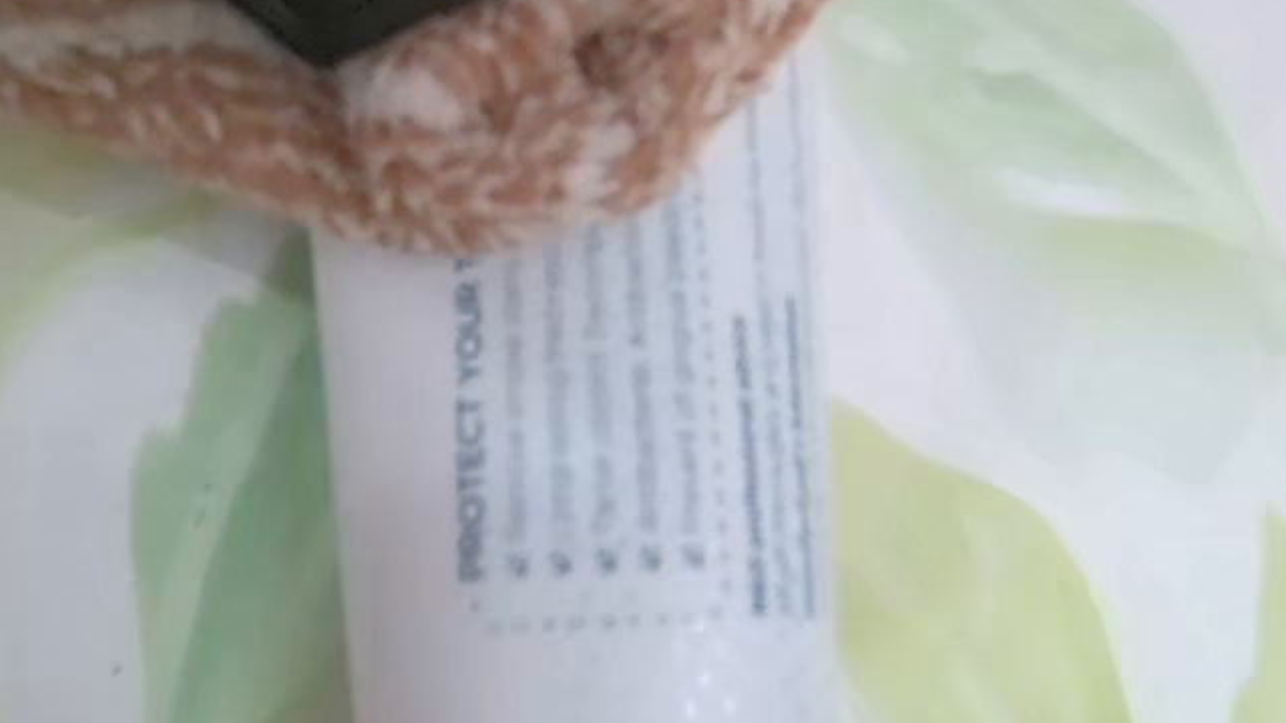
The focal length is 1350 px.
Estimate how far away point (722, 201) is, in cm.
9.4
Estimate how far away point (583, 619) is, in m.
0.08
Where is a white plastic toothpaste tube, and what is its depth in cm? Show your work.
Position in the image: (571, 404)
Endpoints: (350, 630), (829, 597)
Apparent size = √((829 - 350)² + (630 - 597)²) = 480 px
True size ≈ 3.2 cm
Depth = focal length · true size / apparent size = 1350 · 3.2 / 480 = 9.0 cm
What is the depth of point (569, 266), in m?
0.09
